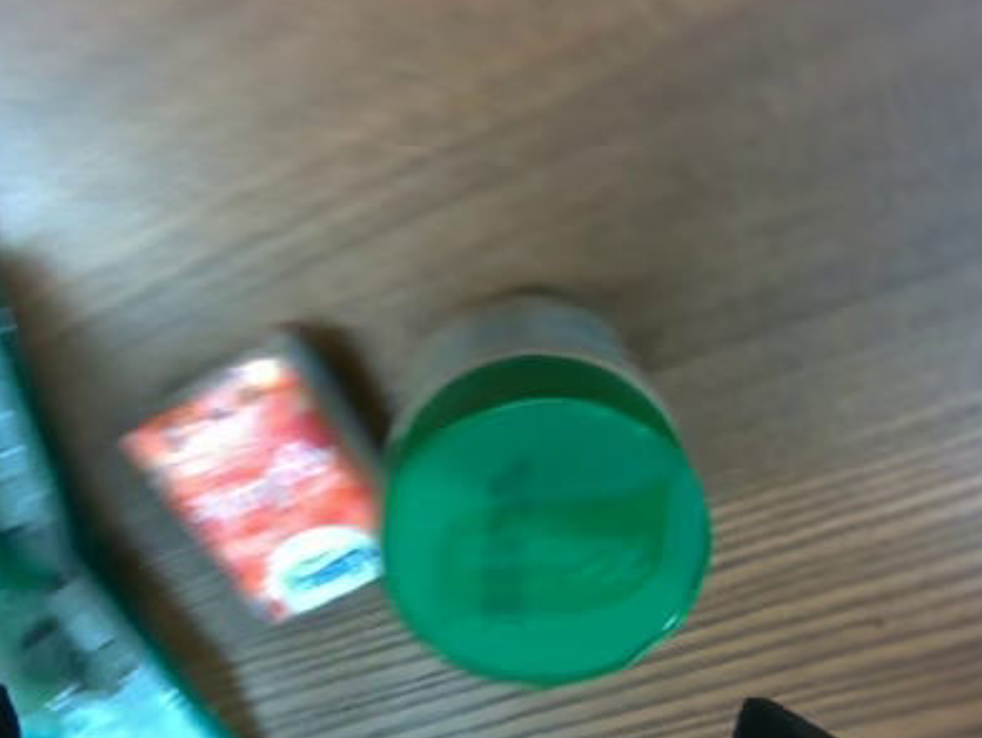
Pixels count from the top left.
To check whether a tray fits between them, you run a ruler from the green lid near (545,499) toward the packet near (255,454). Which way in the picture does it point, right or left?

left

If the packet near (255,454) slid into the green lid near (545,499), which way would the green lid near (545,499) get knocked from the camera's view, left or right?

right

